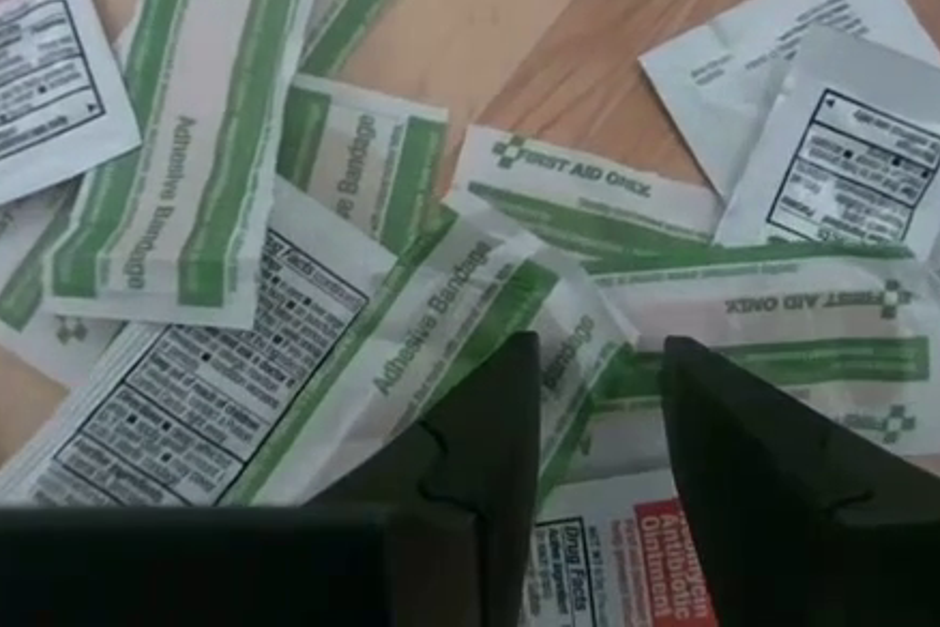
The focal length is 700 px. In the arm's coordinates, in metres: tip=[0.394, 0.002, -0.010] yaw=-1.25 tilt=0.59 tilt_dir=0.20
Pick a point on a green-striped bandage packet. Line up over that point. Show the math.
Green-striped bandage packet: pixel (359, 155)
Going straight down, the gripper lands at: (602, 360)
Error right in the image ≈ -0.040 m
Error up in the image ≈ 0.033 m
Image right, in the arm's axes = (cos(yaw), sin(yaw)) = (cos(-1.25), sin(-1.25)) = (0.315, -0.949)
Image up, in the arm's axes = (-sin(yaw), cos(yaw)) = (0.949, 0.315)
Move = error right · image right + error up · image up = -0.040 · (0.315, -0.949) + 0.033 · (0.949, 0.315) = (0.019, 0.048) m
New position = tip + move = (0.394, 0.002) + (0.019, 0.048) = (0.413, 0.050) m
Distance to move = √(0.019² + 0.048²) = 0.052 m
Lined up before the move (within 0.02 m)? 0.052 ≥ 0.02, so no
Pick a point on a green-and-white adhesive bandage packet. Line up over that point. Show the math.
Green-and-white adhesive bandage packet: pixel (599, 207)
Going straight down, the gripper lands at: (602, 360)
Error right in the image ≈ 0.000 m
Error up in the image ≈ 0.025 m
Image right, in the arm's axes = (cos(yaw), sin(yaw)) = (cos(-1.25), sin(-1.25)) = (0.315, -0.949)
Image up, in the arm's axes = (-sin(yaw), cos(yaw)) = (0.949, 0.315)
Move = error right · image right + error up · image up = 0.000 · (0.315, -0.949) + 0.025 · (0.949, 0.315) = (0.024, 0.008) m
New position = tip + move = (0.394, 0.002) + (0.024, 0.008) = (0.418, 0.010) m
Distance to move = √(0.024² + 0.008²) = 0.025 m
Lined up before the move (within 0.02 m)? 0.025 ≥ 0.02, so no
